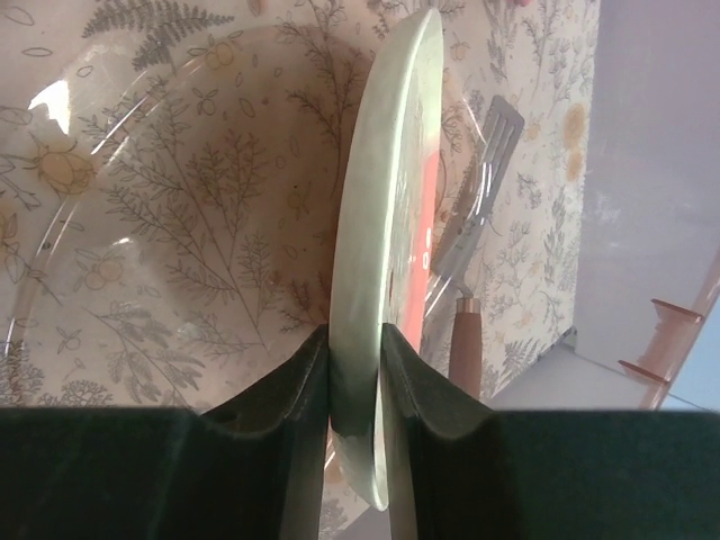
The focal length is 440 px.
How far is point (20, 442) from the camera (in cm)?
3.2
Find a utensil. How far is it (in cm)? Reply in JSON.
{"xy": [503, 123], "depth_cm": 33.7}
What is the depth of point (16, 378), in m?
0.186
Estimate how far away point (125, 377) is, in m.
0.215
